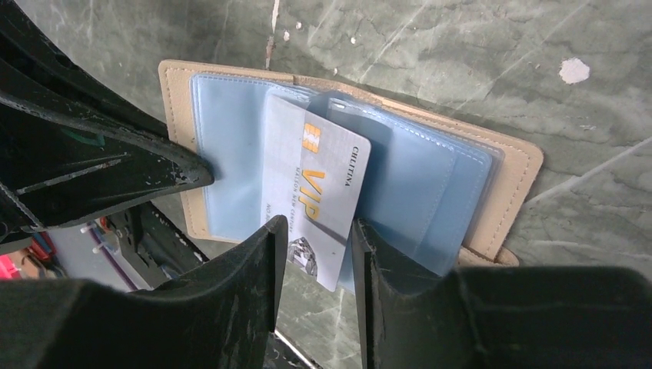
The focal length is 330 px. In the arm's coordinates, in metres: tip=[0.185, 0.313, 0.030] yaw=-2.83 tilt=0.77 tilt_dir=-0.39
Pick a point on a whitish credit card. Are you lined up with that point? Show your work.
Whitish credit card: at (315, 159)
Where the gripper would land if lowered vertically: (323, 222)
Gap right in the picture ≈ -0.002 m
Gap up in the picture ≈ 0.029 m
Picture right, in the arm's axes = (cos(yaw), sin(yaw)) = (cos(-2.83), sin(-2.83)) = (-0.952, -0.307)
Picture up, in the arm's axes = (-sin(yaw), cos(yaw)) = (0.307, -0.952)
Move = gap right * picture right + gap up * picture up = -0.002 * (-0.952, -0.307) + 0.029 * (0.307, -0.952) = (0.011, -0.027) m
Target = tip + move = (0.185, 0.313) + (0.011, -0.027) = (0.196, 0.286) m
Distance to move = sqrt(0.011^2 + (-0.027)^2) = 0.029 m
Lined up (within 0.02 m)? 0.029 >= 0.02, so no
